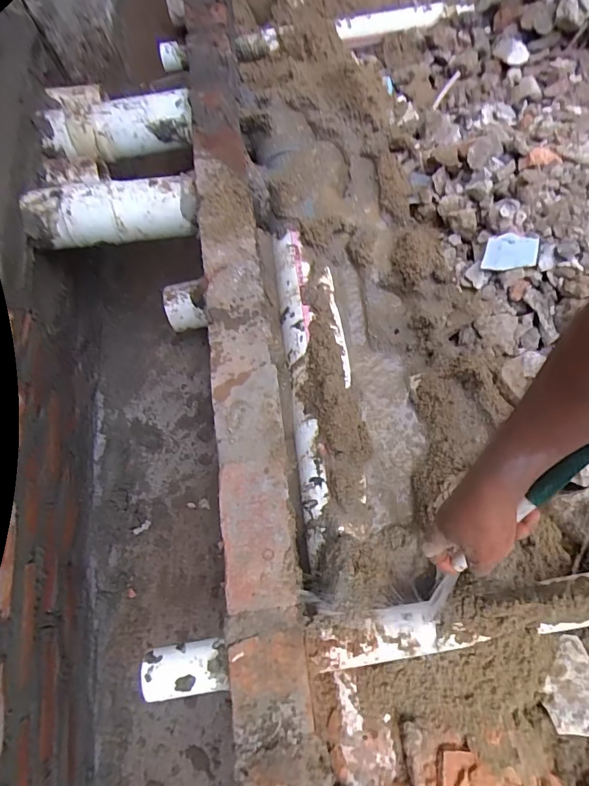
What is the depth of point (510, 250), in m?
0.710
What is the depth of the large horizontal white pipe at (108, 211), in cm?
87.6
